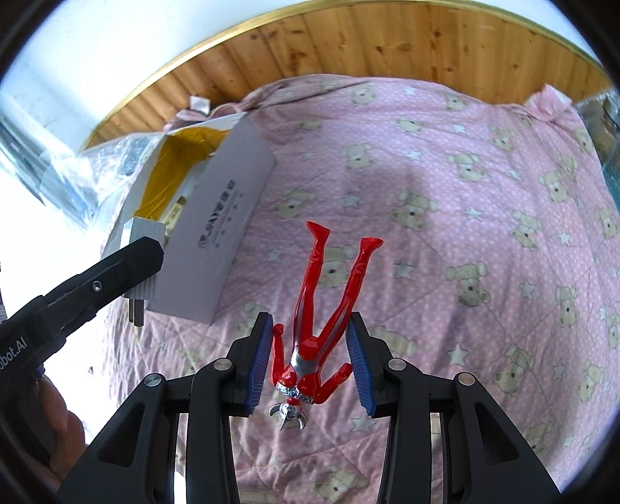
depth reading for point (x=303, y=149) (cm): 40.1
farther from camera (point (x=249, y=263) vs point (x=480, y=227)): point (x=249, y=263)
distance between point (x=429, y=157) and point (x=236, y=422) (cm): 47.8
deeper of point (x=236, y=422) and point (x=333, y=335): point (x=236, y=422)
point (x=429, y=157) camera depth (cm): 31.2
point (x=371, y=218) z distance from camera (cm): 31.0
